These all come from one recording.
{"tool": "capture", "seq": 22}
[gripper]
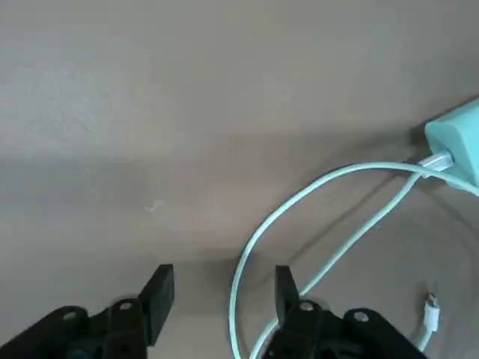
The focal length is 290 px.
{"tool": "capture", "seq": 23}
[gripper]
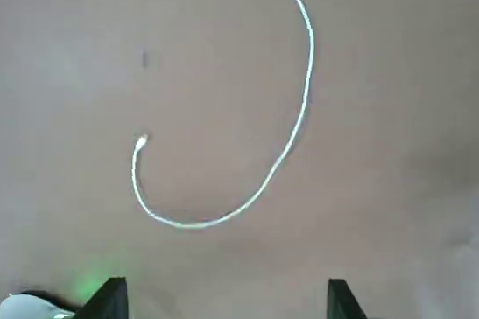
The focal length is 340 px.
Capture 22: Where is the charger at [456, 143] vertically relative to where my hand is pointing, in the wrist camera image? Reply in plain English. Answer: Move 72 millimeters up.
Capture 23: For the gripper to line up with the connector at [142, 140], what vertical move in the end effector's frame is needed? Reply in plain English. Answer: 57 millimeters up in the tool frame.
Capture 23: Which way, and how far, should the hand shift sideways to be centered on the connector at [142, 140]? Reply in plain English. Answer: That's 136 millimeters to the left.
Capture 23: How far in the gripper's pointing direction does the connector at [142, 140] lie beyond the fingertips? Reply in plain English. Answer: 300 millimeters from the fingertips.
